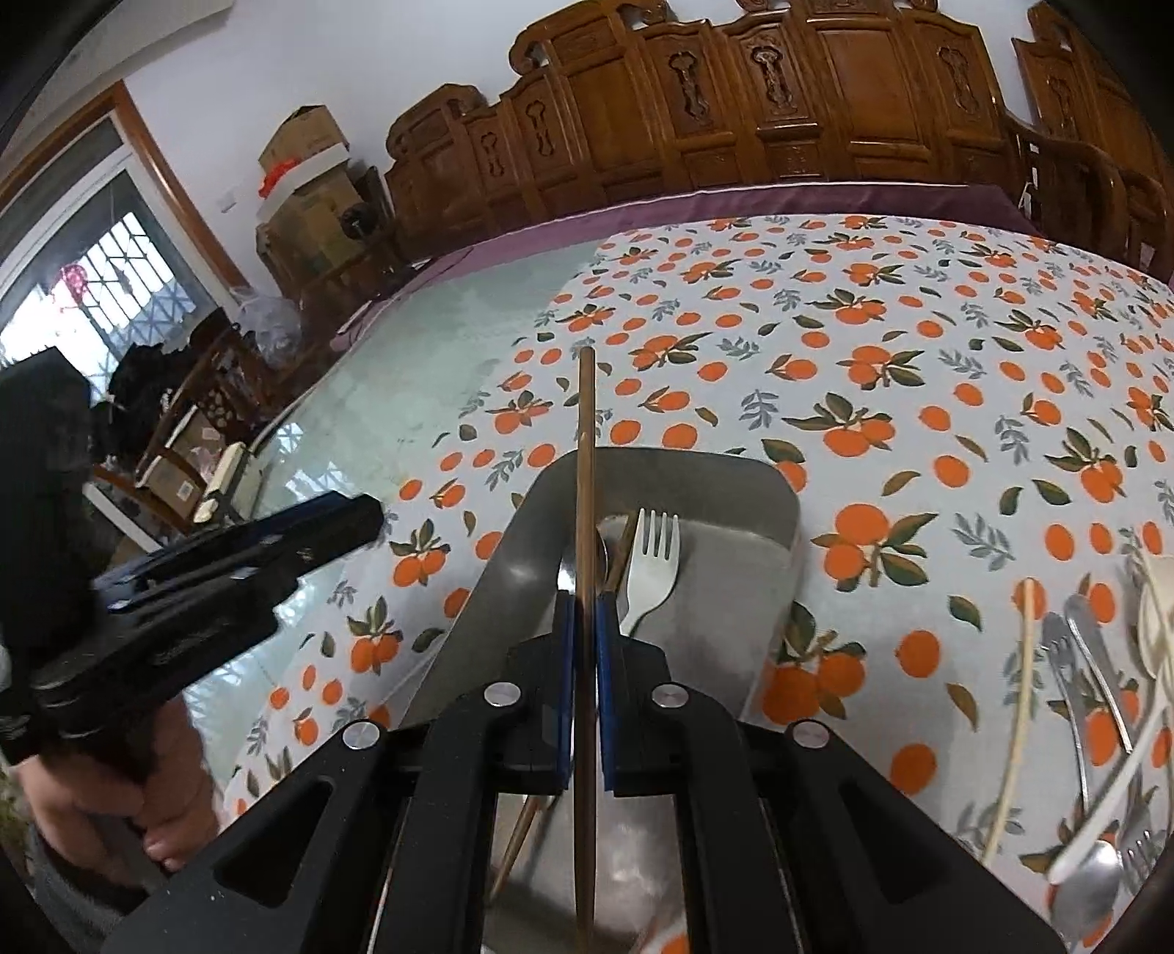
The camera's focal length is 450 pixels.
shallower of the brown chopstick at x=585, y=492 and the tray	The brown chopstick.
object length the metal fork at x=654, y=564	1.9in.
